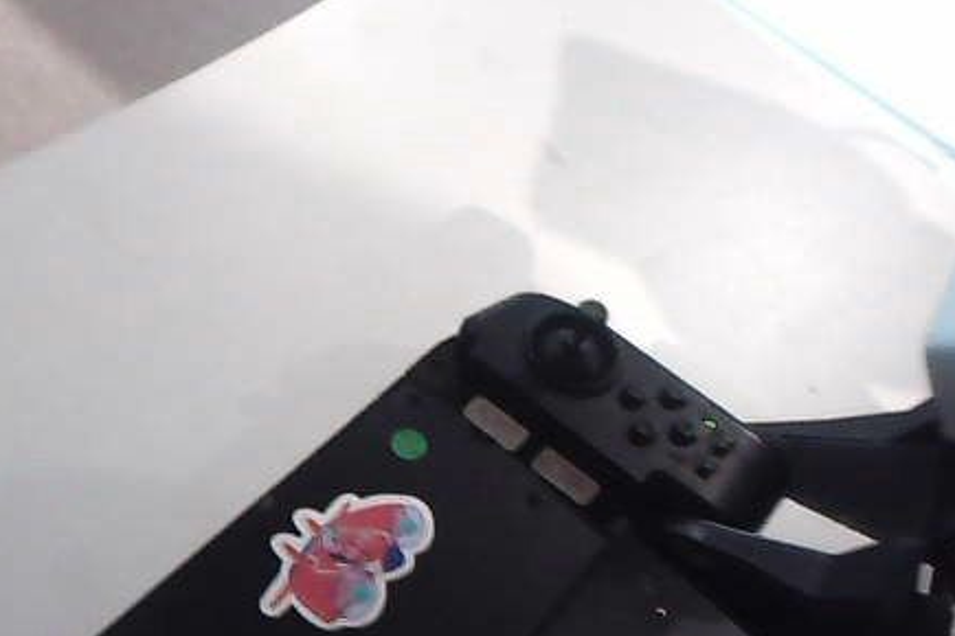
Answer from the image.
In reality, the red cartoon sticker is 3.8 cm wide.
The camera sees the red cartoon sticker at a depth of 26.5 cm.
